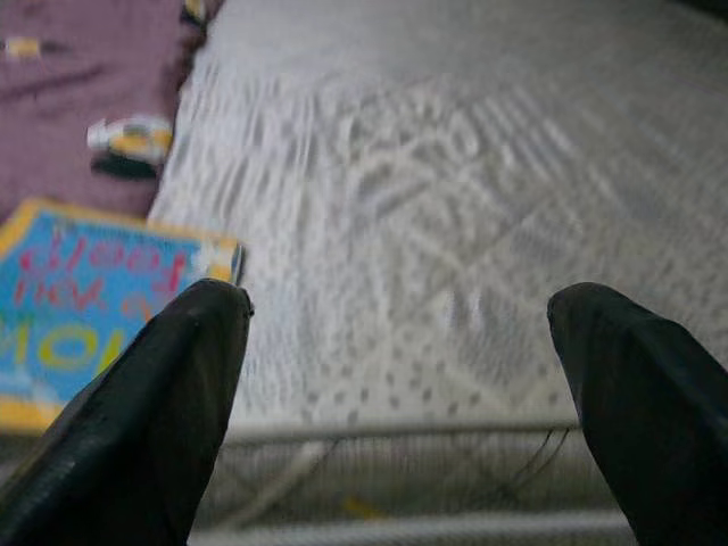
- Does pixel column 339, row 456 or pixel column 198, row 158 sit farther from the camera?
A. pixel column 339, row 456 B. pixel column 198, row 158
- B. pixel column 198, row 158
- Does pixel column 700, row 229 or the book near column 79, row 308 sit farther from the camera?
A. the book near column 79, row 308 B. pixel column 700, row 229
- B. pixel column 700, row 229
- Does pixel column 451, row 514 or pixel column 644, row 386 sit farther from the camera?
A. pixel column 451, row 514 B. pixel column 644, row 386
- A. pixel column 451, row 514
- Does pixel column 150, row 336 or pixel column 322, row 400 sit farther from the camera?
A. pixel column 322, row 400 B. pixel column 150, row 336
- A. pixel column 322, row 400
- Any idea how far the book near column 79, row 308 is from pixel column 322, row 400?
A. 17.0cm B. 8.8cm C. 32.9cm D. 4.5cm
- A. 17.0cm
